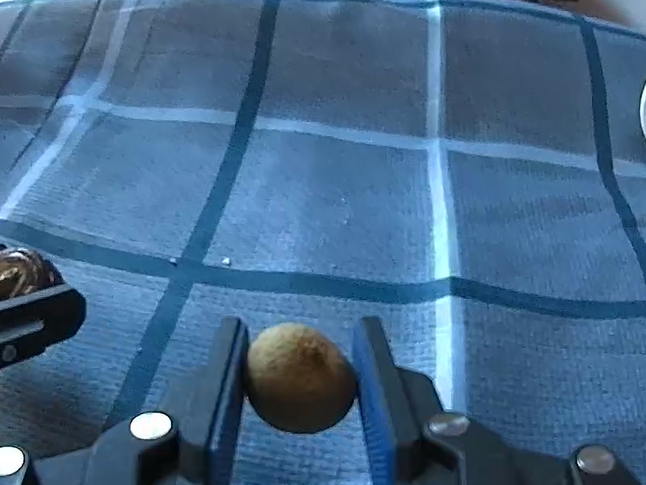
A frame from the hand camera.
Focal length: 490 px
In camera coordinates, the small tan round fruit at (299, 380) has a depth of 10 cm.
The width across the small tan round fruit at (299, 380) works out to 3 cm.
